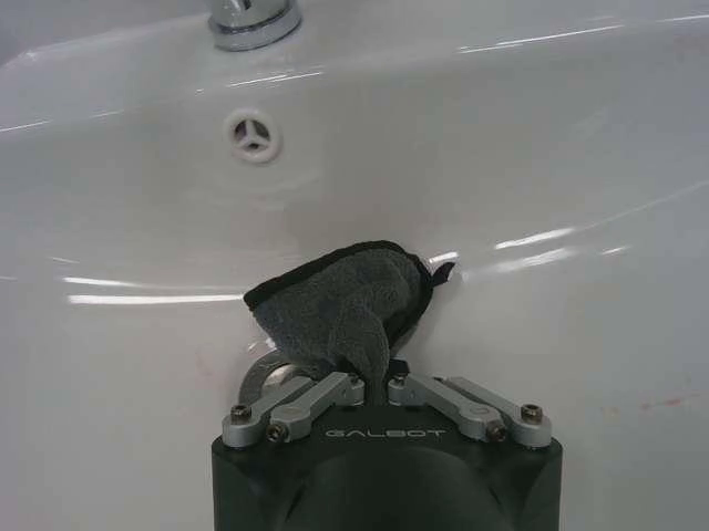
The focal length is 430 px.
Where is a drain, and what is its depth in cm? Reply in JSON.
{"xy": [252, 133], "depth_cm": 20.9}
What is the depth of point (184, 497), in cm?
21.1
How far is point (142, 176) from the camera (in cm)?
22.8
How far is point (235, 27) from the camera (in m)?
0.217
